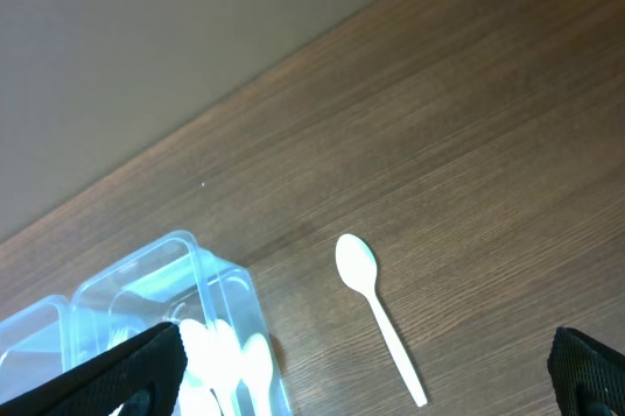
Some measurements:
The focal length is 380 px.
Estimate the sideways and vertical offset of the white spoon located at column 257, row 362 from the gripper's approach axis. left by 10.4 centimetres; down by 21.1 centimetres
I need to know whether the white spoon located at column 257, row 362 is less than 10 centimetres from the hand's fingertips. no
